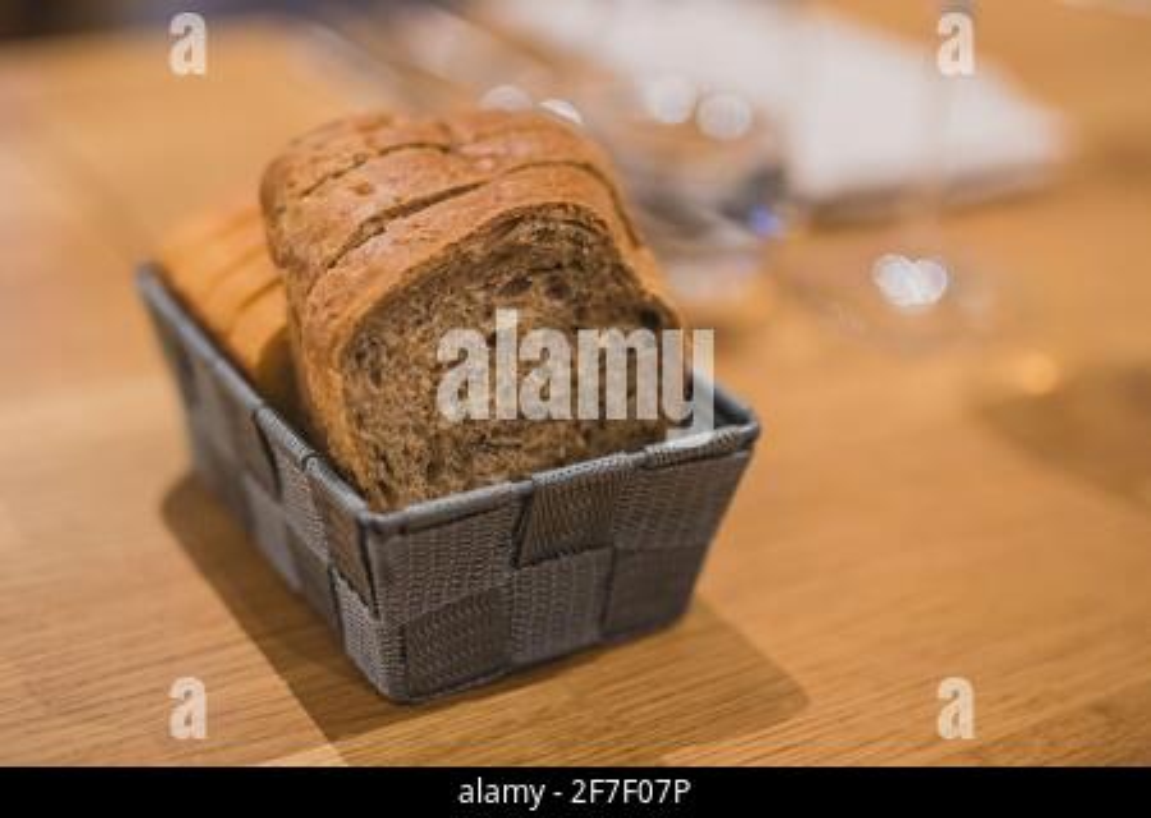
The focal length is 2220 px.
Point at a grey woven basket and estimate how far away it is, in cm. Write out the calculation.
Position in the image: (461, 543)
Edge pixels: (200, 476), (691, 584)
Size in pixels = √((691 - 200)² + (584 - 476)²) = 503 px
Actual size ≈ 16.8 cm
Depth = focal length × actual size / size in pixels = 2220 × 16.8 / 503 = 74.1 cm
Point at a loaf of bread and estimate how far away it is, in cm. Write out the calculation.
Position in the image: (441, 272)
Edge pixels: (425, 497), (471, 113)
Size in pixels = √((471 - 425)² + (497 - 113)²) = 387 px
Actual size ≈ 12.6 cm
Depth = focal length × actual size / size in pixels = 2220 × 12.6 / 387 = 72.3 cm
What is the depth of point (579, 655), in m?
0.78
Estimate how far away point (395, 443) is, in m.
0.72
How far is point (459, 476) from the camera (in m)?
0.74
